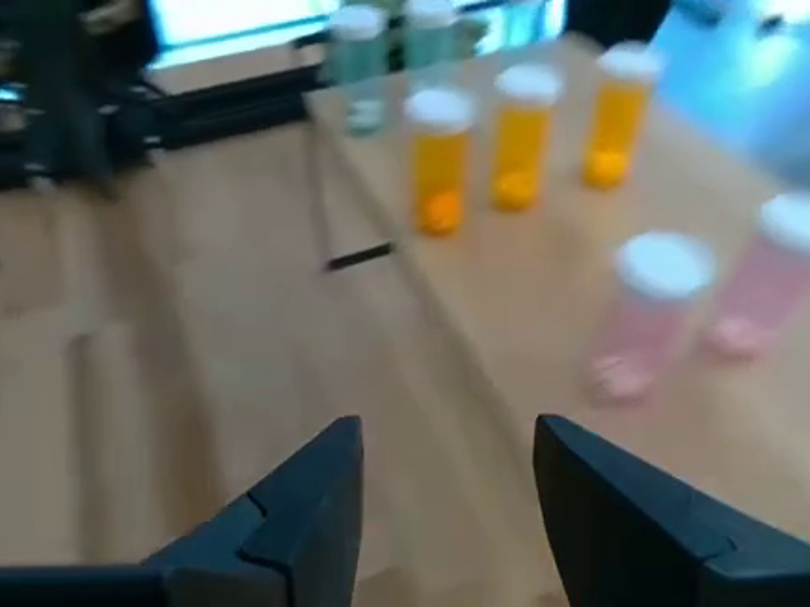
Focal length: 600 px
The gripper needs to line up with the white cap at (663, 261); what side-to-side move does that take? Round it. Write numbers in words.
right three inches
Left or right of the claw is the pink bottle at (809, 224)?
right
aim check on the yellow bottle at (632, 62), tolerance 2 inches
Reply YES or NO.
NO
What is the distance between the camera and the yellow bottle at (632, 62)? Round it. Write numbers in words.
eleven inches
